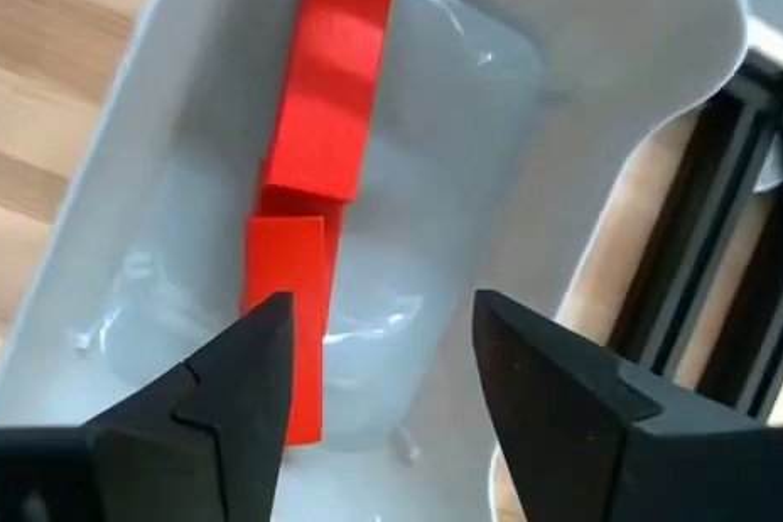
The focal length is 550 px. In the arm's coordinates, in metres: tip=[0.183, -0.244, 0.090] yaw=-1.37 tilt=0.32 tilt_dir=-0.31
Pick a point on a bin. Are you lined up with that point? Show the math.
Bin: at (633, 16)
Spot straight below the gripper: (332, 254)
Offset right in the picture ≈ 0.088 m
Offset up in the picture ≈ 0.076 m
Picture right, in the arm's axes = (cos(yaw), sin(yaw)) = (cos(-1.37), sin(-1.37)) = (0.199, -0.980)
Picture up, in the arm's axes = (-sin(yaw), cos(yaw)) = (0.980, 0.199)
Move = offset right × picture right + offset up × picture up = 0.088 × (0.199, -0.980) + 0.076 × (0.980, 0.199) = (0.092, -0.071) m
Goal = tip + move = (0.183, -0.244) + (0.092, -0.071) = (0.275, -0.315) m
Distance to move = √(0.092² + (-0.071)²) = 0.116 m
Lined up (within 0.02 m)? 0.116 ≥ 0.02, so no
